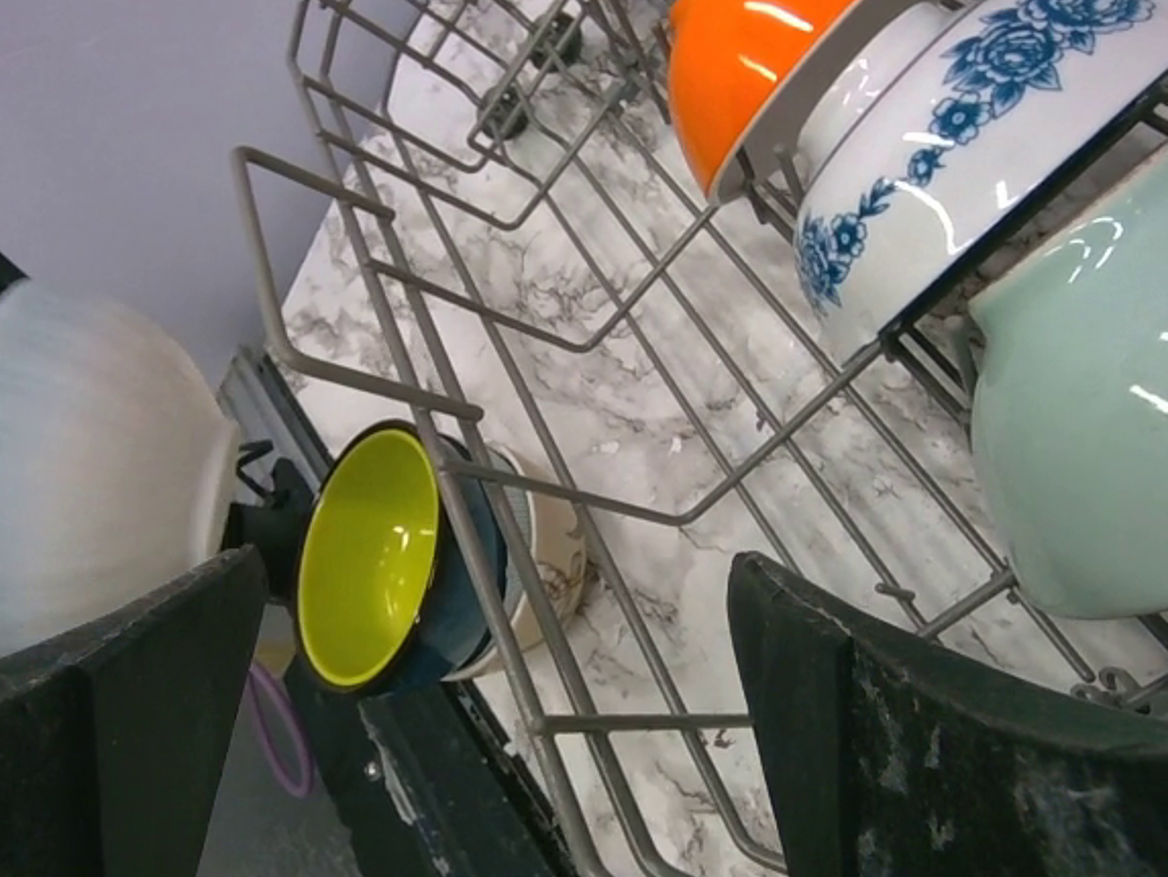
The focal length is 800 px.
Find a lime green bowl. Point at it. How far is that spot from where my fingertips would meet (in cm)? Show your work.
Where the fingertips would meet: pixel (490, 569), depth ≈ 14.9 cm
Lime green bowl: pixel (378, 519), depth ≈ 39.9 cm
Forward = object depth − fingertip depth = 39.9 − 14.9 = 25.0 cm
Right of the fingertips ≈ -6.6 cm
Down from the fingertips ≈ 0.8 cm
Total distance = √(forward² + right² + down²) = √(25.0² + (-6.6)² + 0.8²) = 25.9 cm
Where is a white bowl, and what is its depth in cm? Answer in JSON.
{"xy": [1060, 49], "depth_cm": 16.8}
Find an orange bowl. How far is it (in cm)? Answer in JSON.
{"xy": [745, 25], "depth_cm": 23.5}
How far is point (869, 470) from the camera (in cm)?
31.0
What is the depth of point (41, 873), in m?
0.082
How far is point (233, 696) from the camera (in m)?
0.136
